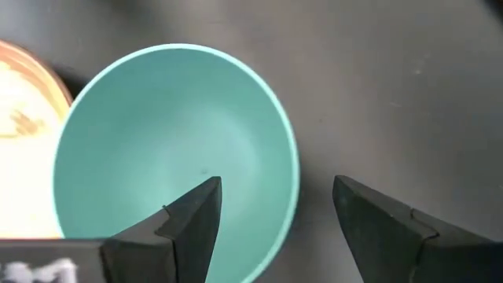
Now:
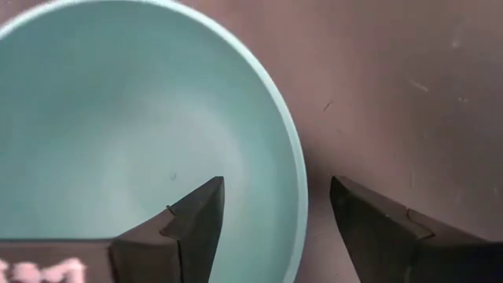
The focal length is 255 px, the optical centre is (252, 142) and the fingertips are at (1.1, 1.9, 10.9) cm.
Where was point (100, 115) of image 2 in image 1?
[156, 125]
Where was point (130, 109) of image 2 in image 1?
[178, 122]
